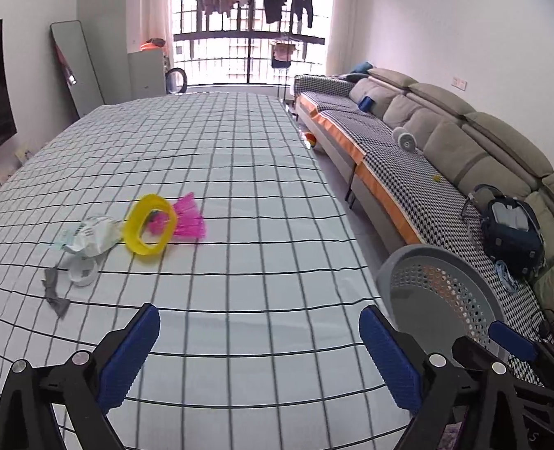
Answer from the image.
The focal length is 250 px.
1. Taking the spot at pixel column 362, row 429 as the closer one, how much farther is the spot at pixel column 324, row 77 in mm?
2385mm
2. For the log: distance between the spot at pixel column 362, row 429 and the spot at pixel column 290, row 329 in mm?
119mm
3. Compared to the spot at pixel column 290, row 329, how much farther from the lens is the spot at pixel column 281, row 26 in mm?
2751mm
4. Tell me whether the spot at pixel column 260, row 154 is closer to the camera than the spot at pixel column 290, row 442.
No
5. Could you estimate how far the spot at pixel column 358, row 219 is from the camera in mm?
1587mm
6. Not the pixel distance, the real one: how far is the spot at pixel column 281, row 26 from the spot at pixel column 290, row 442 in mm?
4278mm
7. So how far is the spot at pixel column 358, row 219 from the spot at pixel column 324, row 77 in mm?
1923mm
